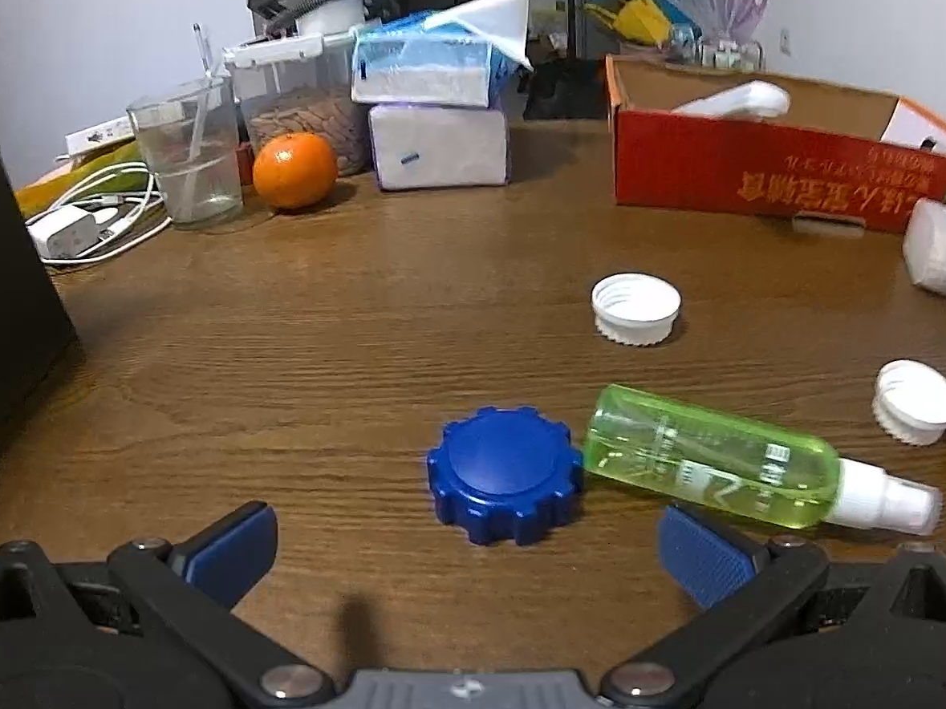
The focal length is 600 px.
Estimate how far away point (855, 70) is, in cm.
119.1
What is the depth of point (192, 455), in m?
0.235
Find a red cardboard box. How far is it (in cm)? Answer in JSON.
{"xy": [849, 155], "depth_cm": 33.3}
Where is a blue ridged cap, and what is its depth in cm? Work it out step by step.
Pixel: (505, 474)
Endpoints: (428, 475), (582, 475)
Span in the image = 582 − 428 = 154 px
Physical span ≈ 5.3 cm
Distance = focal length × physical span ÷ span in the image = 600 × 5.3 ÷ 154 = 20.6 cm
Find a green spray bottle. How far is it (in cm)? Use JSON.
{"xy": [728, 463], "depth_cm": 17.7}
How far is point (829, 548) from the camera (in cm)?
17.4
